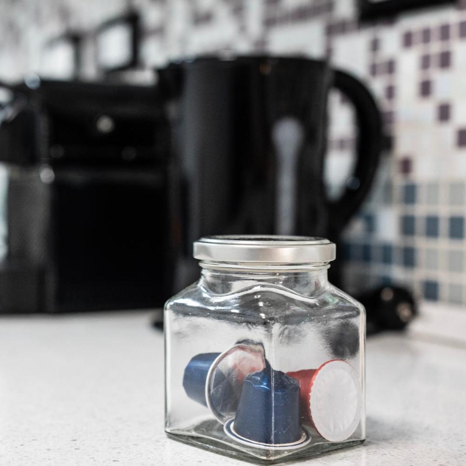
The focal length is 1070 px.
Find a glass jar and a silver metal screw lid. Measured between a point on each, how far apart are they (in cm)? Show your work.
Glass jar: at (263, 351), depth ≈ 46.4 cm
Silver metal screw lid: at (264, 249), depth ≈ 46.5 cm
Offset in the image plane ≈ 4.4 cm
Depth offset = 46.5 − 46.4 = 0.1 cm
Total distance = √(offset in the image plane² + depth offset²) = √(4.4² + 0.1²) = 4.4 cm
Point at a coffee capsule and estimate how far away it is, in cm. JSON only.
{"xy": [221, 377], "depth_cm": 47.6}
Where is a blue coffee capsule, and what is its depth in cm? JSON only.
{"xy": [268, 411], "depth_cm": 45.6}
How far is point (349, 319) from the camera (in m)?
0.487
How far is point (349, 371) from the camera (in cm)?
47.6
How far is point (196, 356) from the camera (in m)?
0.494
